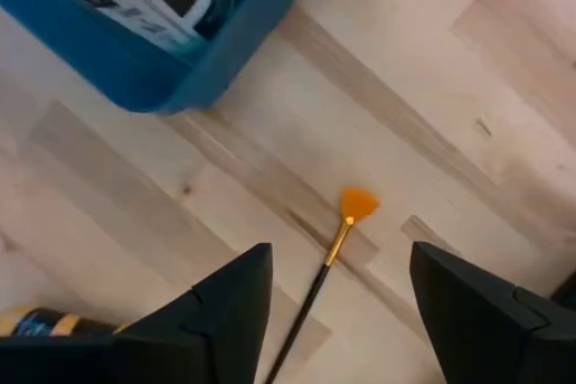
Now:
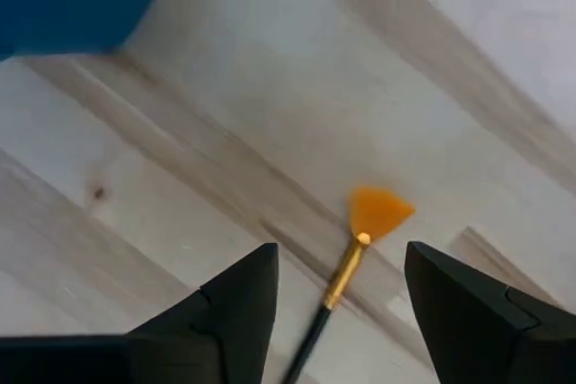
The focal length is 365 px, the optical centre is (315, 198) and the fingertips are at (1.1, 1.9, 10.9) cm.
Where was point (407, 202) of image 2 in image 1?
[375, 198]
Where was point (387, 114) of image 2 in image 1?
[363, 145]
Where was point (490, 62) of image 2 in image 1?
[420, 117]
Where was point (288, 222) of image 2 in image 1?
[303, 210]
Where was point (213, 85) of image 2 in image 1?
[263, 127]
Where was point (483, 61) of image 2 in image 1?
[417, 116]
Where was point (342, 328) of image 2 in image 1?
[335, 281]
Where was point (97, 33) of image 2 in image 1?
[204, 98]
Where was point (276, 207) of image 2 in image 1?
[297, 201]
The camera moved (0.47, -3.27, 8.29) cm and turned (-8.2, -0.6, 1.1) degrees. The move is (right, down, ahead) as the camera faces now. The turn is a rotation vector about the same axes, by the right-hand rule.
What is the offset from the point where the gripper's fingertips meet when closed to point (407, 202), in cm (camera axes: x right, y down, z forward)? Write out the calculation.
Same point in image 1: (375, 198)
Lens distortion: small
With the camera's turn undone = (375, 198) rotated by (8.2, 0.6, -1.1) degrees = (379, 144)
Disparity in y = 144 - 202 = -58 px
Pixels from centre = 144 - 198 = -54 px
Depth = (focal length · move down - pixels from centre · move ahead) / disparity = (365 · (-3.27) - (-54) · 8.29) / (-58) = (-1193.55 - (-447.66)) / (-58) = -745.89 / (-58) = 12.9 cm
Right of the camera = (x - centre x) · depth / focal length = (407 - 315) · 12.9 / 365 = 3.3 cm
Down from the camera = (y - centre y) · depth / focal length = (202 - 198) · 12.9 / 365 = 0.1 cm
Offset = (right, down, depth) - fingertips = (3.3, 0.1, 12.9) - (1.1, 1.9, 10.9) = (2.2, -1.8, 2.0) cm
Would closing now pinch that exact spot? no
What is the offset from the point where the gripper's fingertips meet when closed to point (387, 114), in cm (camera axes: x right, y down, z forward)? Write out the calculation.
Same point in image 1: (363, 145)
Lens distortion: small
With the camera's turn undone = (363, 145) rotated by (8.2, 0.6, -1.1) degrees = (367, 89)
Disparity in y = 89 - 114 = -25 px
Pixels from centre = 89 - 198 = -109 px
Depth = (focal length · move down - pixels from centre · move ahead) / disparity = (365 · (-3.27) - (-109) · 8.29) / (-25) = (-1193.55 - (-903.61)) / (-25) = -289.94 / (-25) = 11.6 cm
Right of the camera = (x - centre x) · depth / focal length = (387 - 315) · 11.6 / 365 = 2.3 cm
Down from the camera = (y - centre y) · depth / focal length = (114 - 198) · 11.6 / 365 = -2.7 cm
Offset = (right, down, depth) - fingertips = (2.3, -2.7, 11.6) - (1.1, 1.9, 10.9) = (1.2, -4.6, 0.7) cm
Would closing now pinch that exact spot? no
